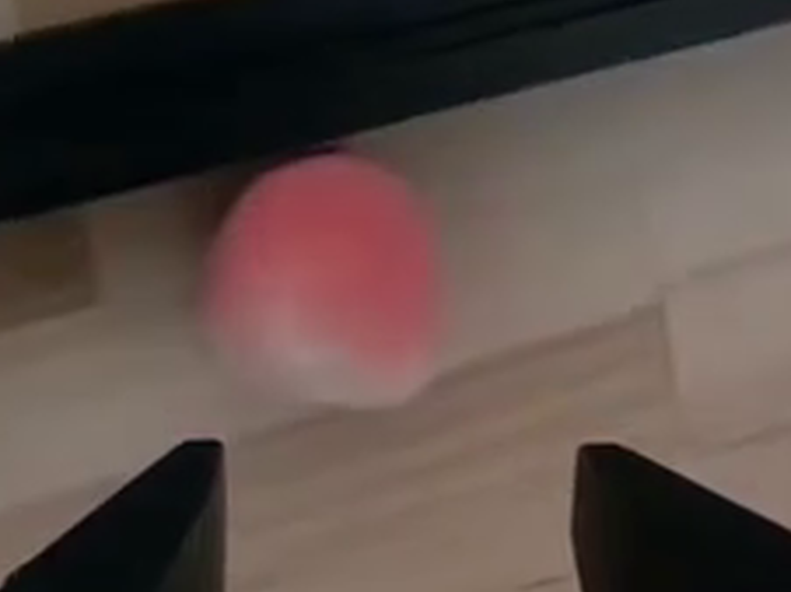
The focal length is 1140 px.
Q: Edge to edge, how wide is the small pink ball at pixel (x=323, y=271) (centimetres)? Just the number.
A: 2.7
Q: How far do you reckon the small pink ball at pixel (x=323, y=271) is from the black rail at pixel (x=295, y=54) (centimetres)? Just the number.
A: 2.7
